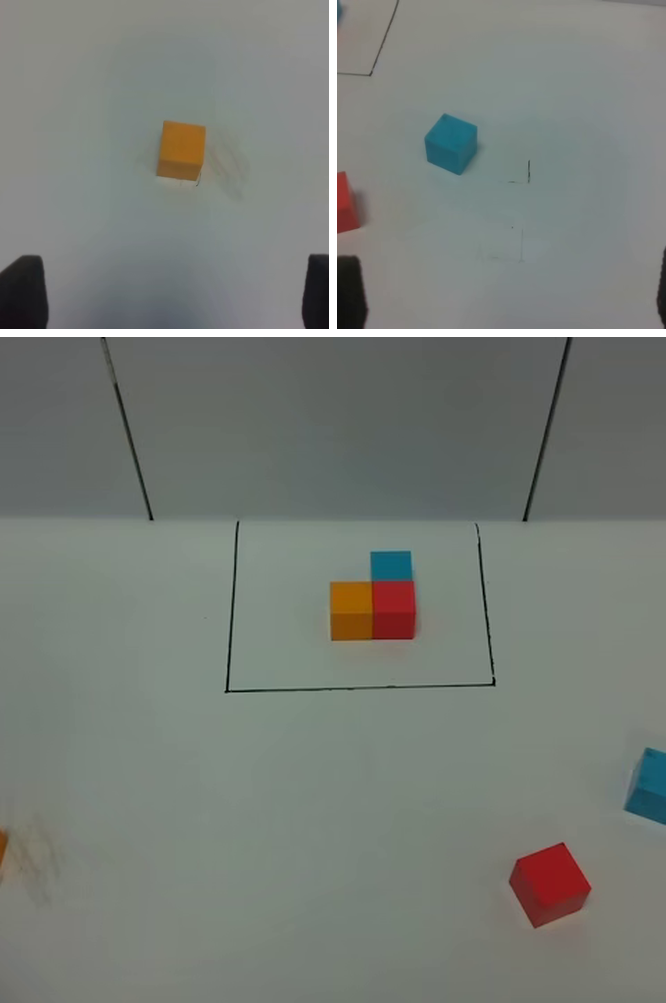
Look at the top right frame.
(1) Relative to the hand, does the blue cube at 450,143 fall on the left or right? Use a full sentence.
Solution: In this image, the blue cube at 450,143 sits on the gripper's left.
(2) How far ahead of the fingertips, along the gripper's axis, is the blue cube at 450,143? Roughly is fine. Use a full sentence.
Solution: The along-axis distance from the fingertips to the blue cube at 450,143 works out to 30 centimetres.
